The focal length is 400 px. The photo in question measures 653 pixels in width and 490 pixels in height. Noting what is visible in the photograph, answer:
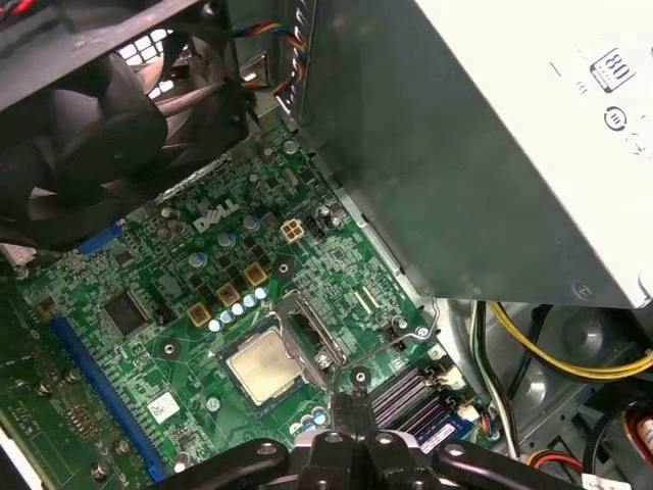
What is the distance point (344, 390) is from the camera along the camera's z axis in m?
0.224

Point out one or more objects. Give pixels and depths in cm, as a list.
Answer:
- grey power supply (491, 134): 10.5 cm
- fan (92, 123): 11.3 cm

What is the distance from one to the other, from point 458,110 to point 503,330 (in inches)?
7.16

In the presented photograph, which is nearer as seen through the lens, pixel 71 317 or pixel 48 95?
pixel 48 95

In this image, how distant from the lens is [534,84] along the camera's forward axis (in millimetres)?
100

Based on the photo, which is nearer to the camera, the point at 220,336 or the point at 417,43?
the point at 417,43

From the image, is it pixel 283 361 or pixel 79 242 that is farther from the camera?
pixel 283 361

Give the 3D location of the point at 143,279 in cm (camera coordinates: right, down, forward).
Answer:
(-10.0, 1.6, 21.9)

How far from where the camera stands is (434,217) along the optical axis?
16.6 centimetres

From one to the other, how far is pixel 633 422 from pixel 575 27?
193mm

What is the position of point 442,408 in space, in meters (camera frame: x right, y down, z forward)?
(0.063, 0.087, 0.221)

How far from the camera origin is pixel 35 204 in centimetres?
14.2

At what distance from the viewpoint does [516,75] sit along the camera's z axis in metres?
0.100

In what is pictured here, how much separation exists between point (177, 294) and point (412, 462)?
16.2 cm

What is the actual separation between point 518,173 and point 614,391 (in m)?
0.207

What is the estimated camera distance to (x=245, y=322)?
0.732 feet

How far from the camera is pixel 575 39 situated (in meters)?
0.103

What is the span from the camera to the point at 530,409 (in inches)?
9.75
